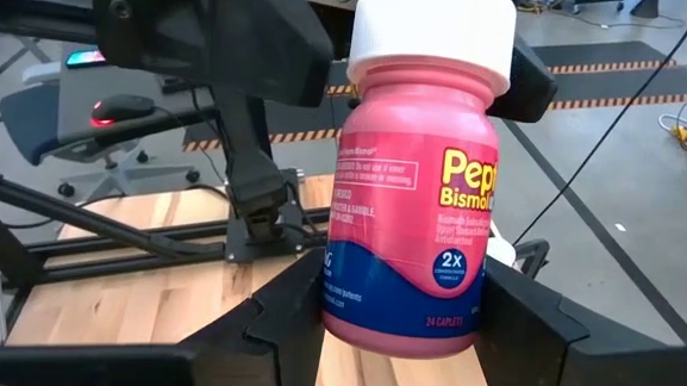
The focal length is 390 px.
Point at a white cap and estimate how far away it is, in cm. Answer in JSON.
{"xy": [444, 19], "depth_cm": 8.2}
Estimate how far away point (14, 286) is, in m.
0.582
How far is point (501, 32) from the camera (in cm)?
8.7
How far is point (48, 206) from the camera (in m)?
0.513
